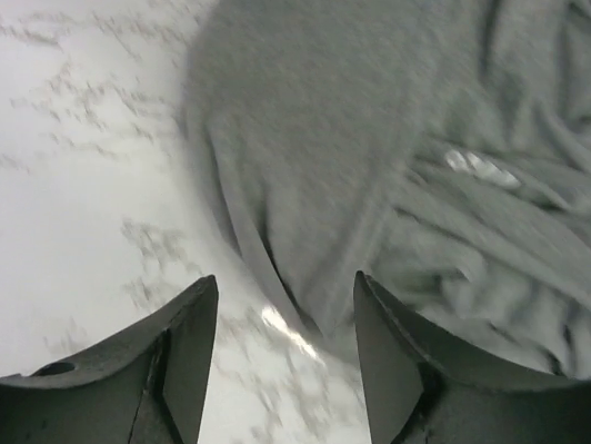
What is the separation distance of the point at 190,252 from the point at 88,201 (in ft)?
0.282

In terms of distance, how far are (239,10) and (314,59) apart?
2.34 inches

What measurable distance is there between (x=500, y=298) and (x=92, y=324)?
0.292 meters

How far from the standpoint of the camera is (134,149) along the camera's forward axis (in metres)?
0.323

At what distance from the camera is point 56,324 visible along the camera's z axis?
1.078 feet

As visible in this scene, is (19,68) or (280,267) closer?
(280,267)

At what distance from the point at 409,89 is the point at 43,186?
0.907ft

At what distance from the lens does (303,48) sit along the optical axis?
0.947 ft

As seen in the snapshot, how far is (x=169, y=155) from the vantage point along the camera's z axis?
0.322 meters

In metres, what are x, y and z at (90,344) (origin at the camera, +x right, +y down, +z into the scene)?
(-0.158, 0.094, 0.329)

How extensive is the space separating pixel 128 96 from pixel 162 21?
60mm

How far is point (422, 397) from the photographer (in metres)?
0.074

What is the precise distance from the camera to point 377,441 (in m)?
0.112

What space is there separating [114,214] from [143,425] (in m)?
0.277

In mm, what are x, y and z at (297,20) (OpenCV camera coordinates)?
(1, -132, 288)

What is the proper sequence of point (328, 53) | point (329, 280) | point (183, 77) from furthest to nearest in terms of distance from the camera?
1. point (183, 77)
2. point (328, 53)
3. point (329, 280)

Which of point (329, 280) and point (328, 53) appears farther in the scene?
point (328, 53)

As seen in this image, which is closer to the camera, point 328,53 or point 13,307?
point 328,53

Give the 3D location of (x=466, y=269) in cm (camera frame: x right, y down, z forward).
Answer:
(10.1, 2.8, 26.0)

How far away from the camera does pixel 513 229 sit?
287 mm

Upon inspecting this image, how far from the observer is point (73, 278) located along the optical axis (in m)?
0.327

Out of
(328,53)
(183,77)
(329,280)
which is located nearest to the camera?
(329,280)

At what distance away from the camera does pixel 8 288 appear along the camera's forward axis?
328 millimetres
